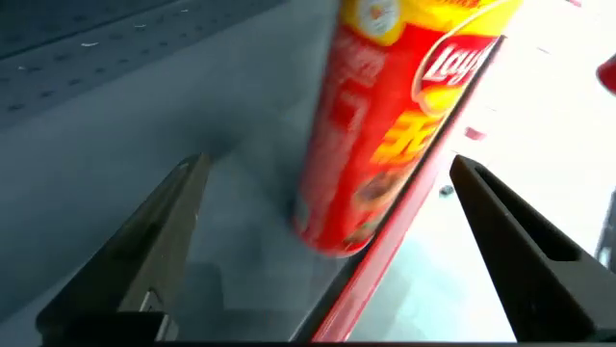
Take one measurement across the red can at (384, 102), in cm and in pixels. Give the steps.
True size: about 5.8 cm
Endpoints: (328, 66), (433, 134)
Apparent size = sqrt((433 - 328)^2 + (134 - 66)^2) = 125 px
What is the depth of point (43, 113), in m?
0.284
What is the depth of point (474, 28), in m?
0.109
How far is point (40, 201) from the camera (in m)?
0.233
